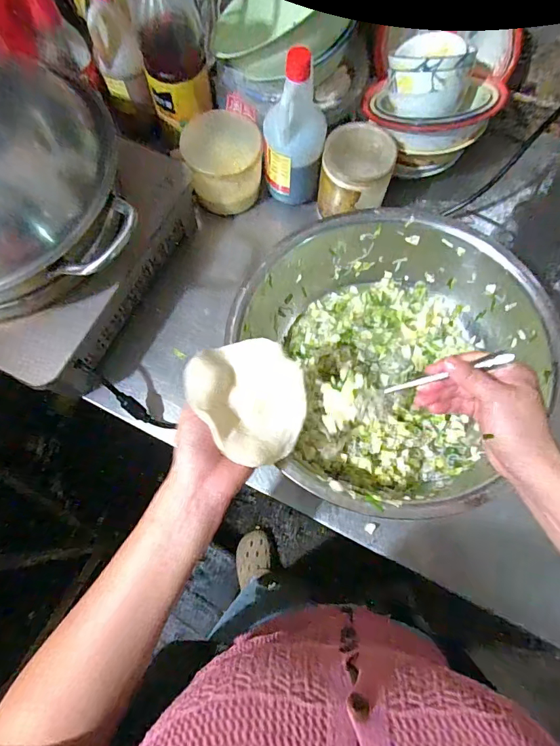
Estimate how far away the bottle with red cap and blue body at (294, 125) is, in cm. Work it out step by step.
Endpoints: (295, 45), (294, 205)
Physical size: about 21.9 cm
Apparent size = sqrt((295 - 294)^2 + (205 - 45)^2) = 160 px
Focal length: about 440 px
Depth = focal length * physical size / apparent size = 440 * 21.9 / 160 = 60.2 cm
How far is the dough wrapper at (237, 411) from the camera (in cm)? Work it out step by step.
Endpoints: (249, 339), (248, 468)
Physical size: about 12.4 cm
Apparent size = sqrt((249 - 248)^2 + (468 - 339)^2) = 129 px
Depth = focal length * physical size / apparent size = 440 * 12.4 / 129 = 42.3 cm
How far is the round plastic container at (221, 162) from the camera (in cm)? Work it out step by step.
Endpoints: (221, 109), (221, 216)
Physical size: about 16.1 cm
Apparent size = 216 - 109 = 107 px
Depth = focal length * physical size / apparent size = 440 * 16.1 / 107 = 66.2 cm
